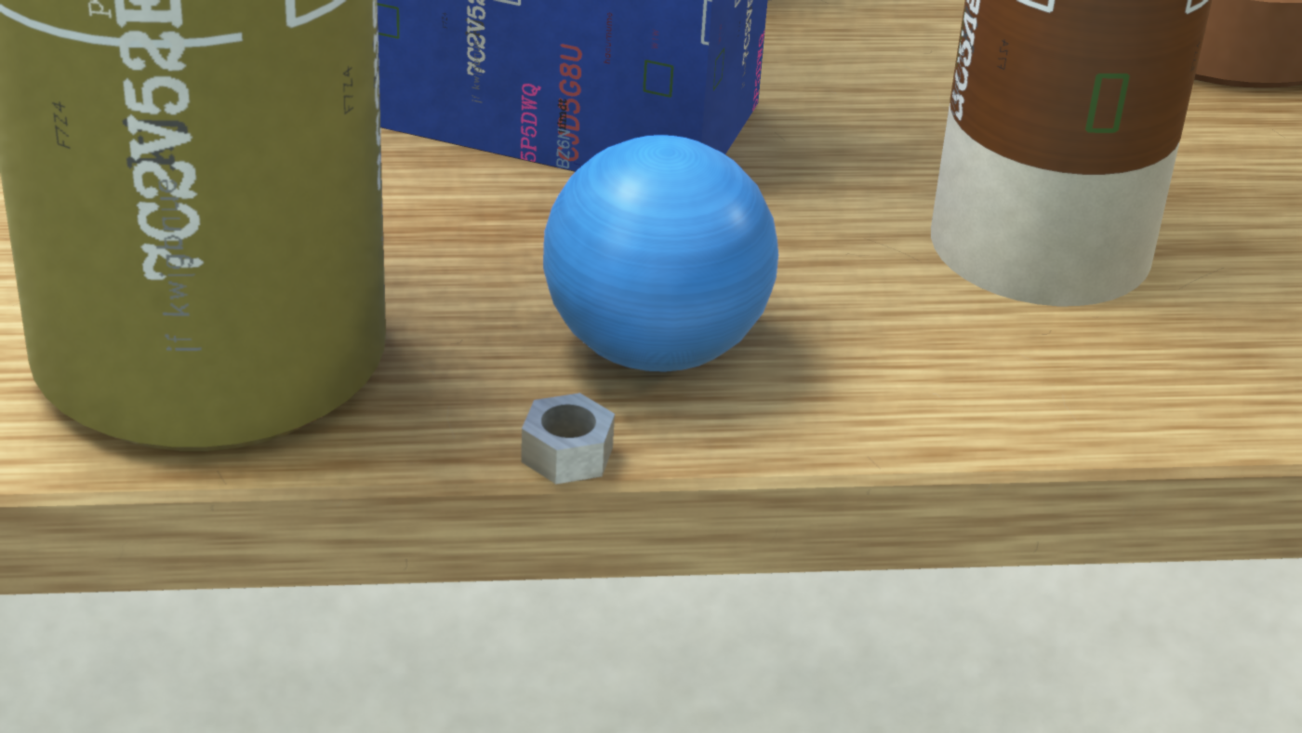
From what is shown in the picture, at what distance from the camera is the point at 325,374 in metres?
0.491

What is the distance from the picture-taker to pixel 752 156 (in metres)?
0.613

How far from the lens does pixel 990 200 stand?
0.550m

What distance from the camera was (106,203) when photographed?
0.448 metres

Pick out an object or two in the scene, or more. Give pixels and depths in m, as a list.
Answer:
- nut (567,438): 0.488 m

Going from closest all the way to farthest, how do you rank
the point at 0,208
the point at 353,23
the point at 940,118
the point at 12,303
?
the point at 353,23 → the point at 12,303 → the point at 0,208 → the point at 940,118

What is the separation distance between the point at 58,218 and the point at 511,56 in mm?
166

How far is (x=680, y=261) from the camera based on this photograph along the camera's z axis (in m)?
0.490

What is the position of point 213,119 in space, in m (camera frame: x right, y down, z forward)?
(-0.089, -0.050, 0.437)

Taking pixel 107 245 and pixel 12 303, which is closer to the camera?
pixel 107 245

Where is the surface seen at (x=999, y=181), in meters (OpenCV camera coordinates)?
(0.088, -0.047, 0.545)

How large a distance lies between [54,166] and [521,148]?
0.178 metres

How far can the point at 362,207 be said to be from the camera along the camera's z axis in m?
0.480

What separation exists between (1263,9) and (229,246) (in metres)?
0.340

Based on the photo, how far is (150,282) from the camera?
459mm

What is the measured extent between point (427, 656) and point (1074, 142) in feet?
4.049

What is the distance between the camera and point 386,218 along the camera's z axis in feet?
1.894
